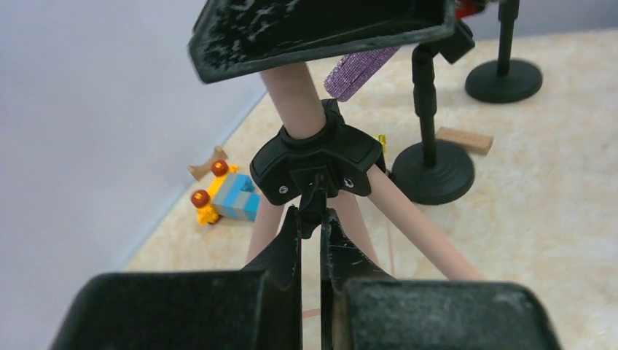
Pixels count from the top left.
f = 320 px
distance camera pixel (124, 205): approximately 54.4 cm
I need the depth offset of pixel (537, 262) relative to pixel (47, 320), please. approximately -14.2 cm
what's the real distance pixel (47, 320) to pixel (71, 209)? approximately 16.7 cm
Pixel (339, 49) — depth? approximately 10.0 cm
